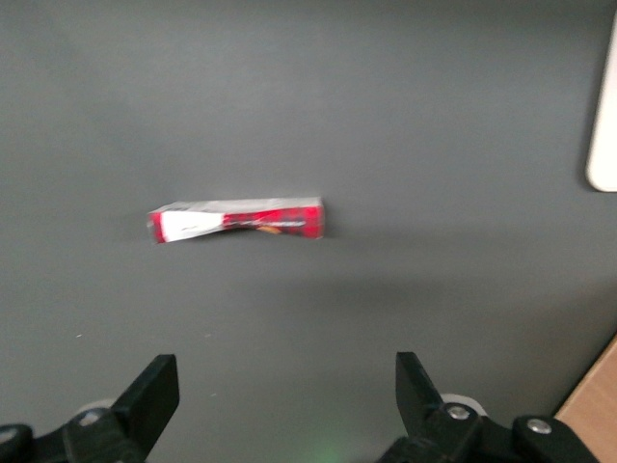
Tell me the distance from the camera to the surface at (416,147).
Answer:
537 mm.
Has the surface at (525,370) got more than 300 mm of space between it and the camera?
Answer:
Yep.
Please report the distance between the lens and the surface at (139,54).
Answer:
505 mm.
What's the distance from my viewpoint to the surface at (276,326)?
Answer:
610 mm.
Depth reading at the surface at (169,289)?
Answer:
594 mm.
